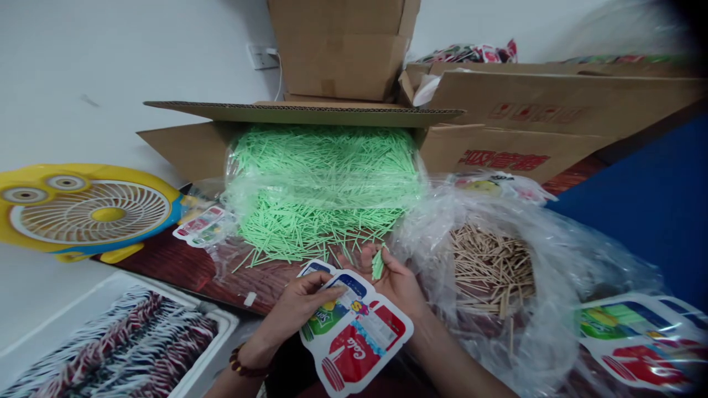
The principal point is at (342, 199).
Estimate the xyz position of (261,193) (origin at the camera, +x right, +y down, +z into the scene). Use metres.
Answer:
(-0.228, -0.024, 0.489)

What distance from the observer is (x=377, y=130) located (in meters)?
0.498

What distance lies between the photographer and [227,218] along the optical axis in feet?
1.585

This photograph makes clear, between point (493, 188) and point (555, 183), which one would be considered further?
point (555, 183)

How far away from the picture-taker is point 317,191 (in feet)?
1.534

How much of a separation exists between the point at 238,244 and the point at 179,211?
0.220 metres

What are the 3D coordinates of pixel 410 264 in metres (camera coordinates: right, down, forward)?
(0.152, 0.191, 0.390)

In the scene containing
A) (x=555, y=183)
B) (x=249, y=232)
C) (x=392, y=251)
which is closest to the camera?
(x=392, y=251)

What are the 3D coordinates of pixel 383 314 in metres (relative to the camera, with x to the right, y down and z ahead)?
(0.052, 0.196, 0.225)

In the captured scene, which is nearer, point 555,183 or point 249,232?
point 249,232

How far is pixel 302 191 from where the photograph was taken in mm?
476

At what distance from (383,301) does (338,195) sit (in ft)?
0.949

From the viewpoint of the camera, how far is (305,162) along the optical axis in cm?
47.3

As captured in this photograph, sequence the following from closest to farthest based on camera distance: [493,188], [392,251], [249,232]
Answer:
1. [392,251]
2. [249,232]
3. [493,188]

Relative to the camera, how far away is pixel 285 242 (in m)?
0.445

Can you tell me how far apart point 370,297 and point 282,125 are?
58.7 cm

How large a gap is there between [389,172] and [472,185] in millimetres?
309

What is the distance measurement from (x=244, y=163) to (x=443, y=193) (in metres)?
0.504

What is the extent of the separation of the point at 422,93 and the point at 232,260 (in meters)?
0.741

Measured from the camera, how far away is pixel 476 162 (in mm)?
575

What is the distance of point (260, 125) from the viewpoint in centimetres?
51.6

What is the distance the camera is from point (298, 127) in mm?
522

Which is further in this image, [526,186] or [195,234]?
[526,186]
